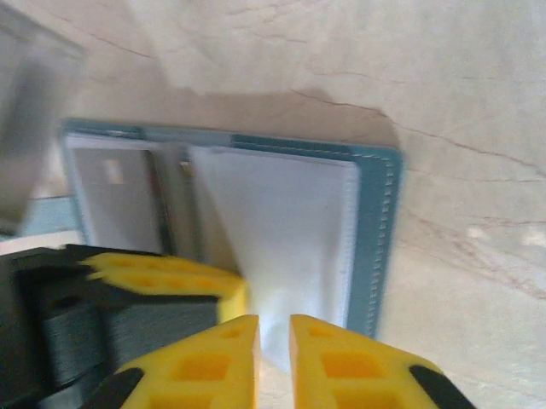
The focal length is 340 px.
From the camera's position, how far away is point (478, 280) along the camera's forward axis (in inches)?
4.09

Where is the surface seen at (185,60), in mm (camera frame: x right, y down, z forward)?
(-30, -52, 119)

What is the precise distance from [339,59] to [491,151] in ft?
0.159

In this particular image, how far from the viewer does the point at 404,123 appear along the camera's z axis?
0.314ft

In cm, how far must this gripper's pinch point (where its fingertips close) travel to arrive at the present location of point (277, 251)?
4.1

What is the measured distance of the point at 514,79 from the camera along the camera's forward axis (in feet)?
0.265

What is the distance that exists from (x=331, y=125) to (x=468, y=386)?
106 millimetres

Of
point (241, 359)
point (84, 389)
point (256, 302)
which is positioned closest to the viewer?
point (241, 359)

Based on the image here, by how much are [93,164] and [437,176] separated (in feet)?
0.457

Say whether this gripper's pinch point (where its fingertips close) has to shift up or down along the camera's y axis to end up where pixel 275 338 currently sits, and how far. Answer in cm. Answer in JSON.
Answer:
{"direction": "down", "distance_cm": 2.6}

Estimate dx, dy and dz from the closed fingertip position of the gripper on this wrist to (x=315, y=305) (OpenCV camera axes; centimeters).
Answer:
(1.7, 0.4, 3.9)

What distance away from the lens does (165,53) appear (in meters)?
0.122

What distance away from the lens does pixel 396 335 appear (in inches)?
4.93

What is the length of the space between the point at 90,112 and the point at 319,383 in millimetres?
149

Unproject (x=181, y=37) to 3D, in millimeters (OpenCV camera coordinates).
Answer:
(-31, -59, 116)

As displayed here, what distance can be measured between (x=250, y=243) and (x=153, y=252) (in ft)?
0.137

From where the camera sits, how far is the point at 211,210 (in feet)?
0.447

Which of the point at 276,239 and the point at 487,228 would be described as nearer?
the point at 487,228

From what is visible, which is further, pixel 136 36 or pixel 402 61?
pixel 136 36

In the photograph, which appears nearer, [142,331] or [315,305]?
[142,331]

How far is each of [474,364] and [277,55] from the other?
124 mm

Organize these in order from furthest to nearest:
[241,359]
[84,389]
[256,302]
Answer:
1. [256,302]
2. [84,389]
3. [241,359]

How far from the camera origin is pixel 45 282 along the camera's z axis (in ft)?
0.320

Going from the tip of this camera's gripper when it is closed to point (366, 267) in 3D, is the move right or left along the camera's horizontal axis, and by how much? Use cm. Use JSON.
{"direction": "right", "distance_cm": 3.2}

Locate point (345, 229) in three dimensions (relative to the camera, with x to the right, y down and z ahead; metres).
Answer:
(0.026, 0.008, 0.113)

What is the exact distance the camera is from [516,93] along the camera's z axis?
0.268ft

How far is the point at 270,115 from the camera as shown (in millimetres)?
113
